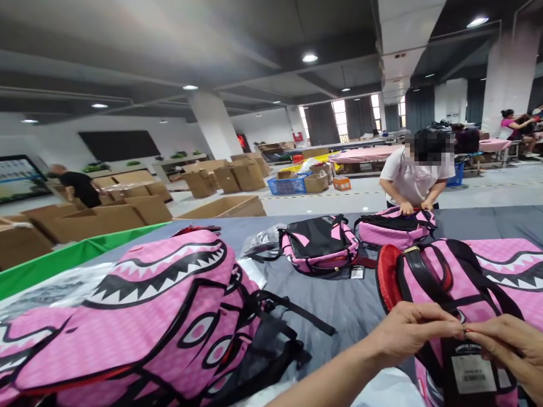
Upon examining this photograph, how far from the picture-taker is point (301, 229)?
4.241ft

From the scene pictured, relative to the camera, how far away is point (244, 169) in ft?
18.328

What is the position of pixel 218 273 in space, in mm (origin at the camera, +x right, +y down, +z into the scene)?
(-138, 260, 706)

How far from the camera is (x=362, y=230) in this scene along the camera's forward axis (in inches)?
44.56

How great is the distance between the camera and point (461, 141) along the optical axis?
362.2 cm

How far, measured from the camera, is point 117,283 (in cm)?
75.7

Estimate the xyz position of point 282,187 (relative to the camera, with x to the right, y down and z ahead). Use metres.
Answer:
(0.250, -0.444, 4.968)

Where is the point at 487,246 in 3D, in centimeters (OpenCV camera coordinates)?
(79.7, 21.9, 68.5)

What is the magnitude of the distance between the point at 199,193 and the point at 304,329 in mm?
6698

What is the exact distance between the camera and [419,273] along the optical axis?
32.9 cm

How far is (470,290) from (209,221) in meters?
2.038

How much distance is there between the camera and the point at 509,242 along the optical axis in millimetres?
650

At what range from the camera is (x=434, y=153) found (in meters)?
0.948

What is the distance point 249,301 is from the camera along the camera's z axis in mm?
808
